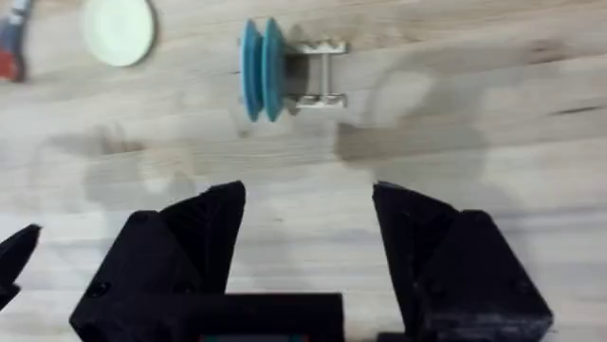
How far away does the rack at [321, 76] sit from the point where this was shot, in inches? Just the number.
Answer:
17.5
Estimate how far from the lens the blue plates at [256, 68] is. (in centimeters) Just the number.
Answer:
35.9
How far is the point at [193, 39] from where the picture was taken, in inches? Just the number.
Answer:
18.9
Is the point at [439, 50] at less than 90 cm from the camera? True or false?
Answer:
True.
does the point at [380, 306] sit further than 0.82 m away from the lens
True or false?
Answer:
False.
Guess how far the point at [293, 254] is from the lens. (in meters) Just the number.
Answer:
0.498
